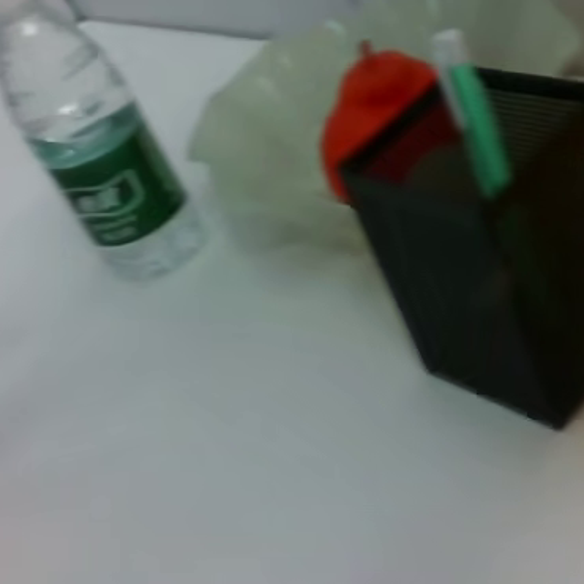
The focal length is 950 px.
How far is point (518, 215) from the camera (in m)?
0.31
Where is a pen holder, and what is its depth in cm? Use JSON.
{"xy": [509, 275], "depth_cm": 31.9}
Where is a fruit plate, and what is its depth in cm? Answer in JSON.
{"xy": [256, 116], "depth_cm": 57.1}
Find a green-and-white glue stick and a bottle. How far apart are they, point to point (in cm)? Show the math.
Green-and-white glue stick: at (471, 116), depth ~ 36.5 cm
Bottle: at (90, 131), depth ~ 48.8 cm
Gap in the image plane ~ 18.0 cm
Depth gap = 48.8 - 36.5 = 12.3 cm
Distance = sqrt(gap in the image plane**2 + depth gap**2) = sqrt(18.0**2 + 12.3**2) = 21.8 cm
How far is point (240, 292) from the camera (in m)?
0.51
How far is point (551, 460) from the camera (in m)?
0.36
